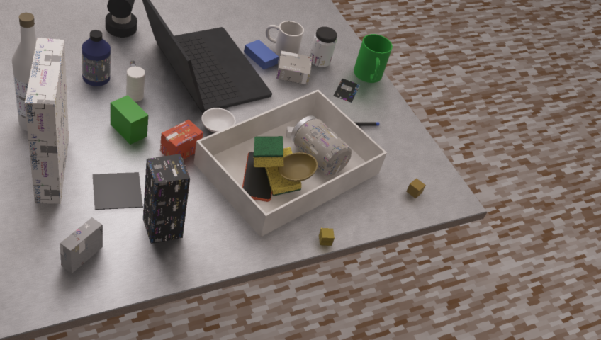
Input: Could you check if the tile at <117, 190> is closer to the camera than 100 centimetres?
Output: No.
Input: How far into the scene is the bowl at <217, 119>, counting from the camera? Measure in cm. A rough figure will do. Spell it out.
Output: One hundred eighty-nine centimetres.
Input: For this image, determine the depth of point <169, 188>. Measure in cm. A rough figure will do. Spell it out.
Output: One hundred forty-nine centimetres.
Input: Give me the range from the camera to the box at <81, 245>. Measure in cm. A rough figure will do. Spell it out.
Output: One hundred forty-nine centimetres.
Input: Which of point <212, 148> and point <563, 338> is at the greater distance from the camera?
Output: Point <563, 338>.
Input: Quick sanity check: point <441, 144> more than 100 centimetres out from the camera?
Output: Yes.
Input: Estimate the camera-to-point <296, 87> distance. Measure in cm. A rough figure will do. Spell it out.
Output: Two hundred four centimetres.
